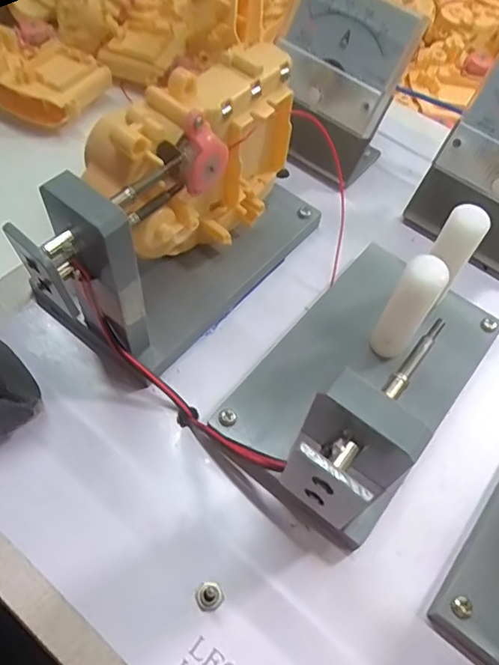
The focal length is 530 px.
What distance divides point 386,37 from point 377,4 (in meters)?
0.01

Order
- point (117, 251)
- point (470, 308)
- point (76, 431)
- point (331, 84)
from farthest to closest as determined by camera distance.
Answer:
1. point (331, 84)
2. point (470, 308)
3. point (76, 431)
4. point (117, 251)

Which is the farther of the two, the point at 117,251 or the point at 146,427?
the point at 146,427

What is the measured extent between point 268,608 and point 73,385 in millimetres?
110

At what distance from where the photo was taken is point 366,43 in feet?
0.81

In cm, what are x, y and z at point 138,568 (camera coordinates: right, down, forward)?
(-3.7, 7.9, 17.9)

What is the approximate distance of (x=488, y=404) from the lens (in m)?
0.22

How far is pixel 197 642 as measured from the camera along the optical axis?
16.9 cm

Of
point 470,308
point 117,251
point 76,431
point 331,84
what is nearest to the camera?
point 117,251

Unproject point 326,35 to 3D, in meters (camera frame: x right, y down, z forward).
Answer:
(0.037, -0.142, 0.254)

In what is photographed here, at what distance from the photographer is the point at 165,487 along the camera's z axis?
19.3cm

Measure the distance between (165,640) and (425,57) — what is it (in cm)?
43.2

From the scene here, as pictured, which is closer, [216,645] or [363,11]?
[216,645]

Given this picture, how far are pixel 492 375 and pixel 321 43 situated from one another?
0.17 m

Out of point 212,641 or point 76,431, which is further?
point 76,431

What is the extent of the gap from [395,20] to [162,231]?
0.15 m

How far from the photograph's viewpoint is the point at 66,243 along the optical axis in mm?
153

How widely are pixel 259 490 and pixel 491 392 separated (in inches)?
4.19

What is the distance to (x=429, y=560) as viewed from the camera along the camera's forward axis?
18.8 centimetres

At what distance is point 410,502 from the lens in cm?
19.6

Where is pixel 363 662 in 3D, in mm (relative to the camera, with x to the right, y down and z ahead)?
(36, 105, 170)

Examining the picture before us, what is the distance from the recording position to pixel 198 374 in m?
0.23

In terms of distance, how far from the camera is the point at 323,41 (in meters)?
0.26
